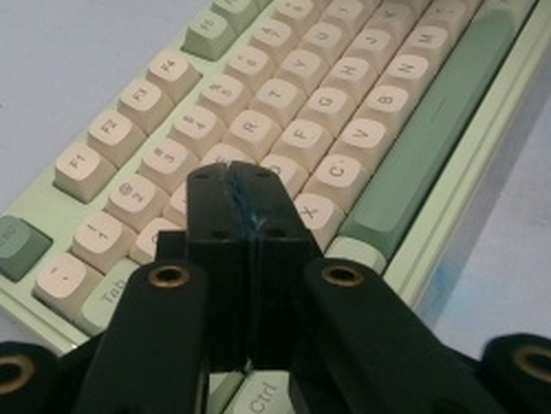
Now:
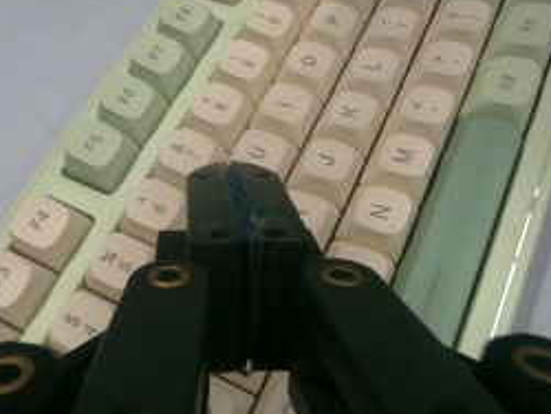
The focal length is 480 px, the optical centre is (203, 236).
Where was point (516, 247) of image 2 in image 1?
[504, 97]
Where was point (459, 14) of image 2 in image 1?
out of view
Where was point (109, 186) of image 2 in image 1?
[215, 55]
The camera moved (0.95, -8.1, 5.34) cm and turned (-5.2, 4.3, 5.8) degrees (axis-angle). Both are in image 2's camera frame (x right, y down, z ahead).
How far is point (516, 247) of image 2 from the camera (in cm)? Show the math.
Same point in image 1: (504, 97)
Lens distortion: small
With the camera's turn undone = (504, 97) rotated by (5.2, -4.3, -5.8) degrees = (448, 27)
Parallax in y = 27 - 247 = -220 px
Pixels from centre = 27 - 236 = -209 px
Depth = (focal length * move down - pixels from centre * move ahead) / parallax = (480 * (-8.1) - (-209) * 5.34) / (-220) = (-3888 - (-1116.06)) / (-220) = -2771.94 / (-220) = 12.6 cm
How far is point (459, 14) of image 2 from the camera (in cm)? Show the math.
Same point in image 1: out of view, so can't triangulate
Estimated depth ~ 15.0 cm
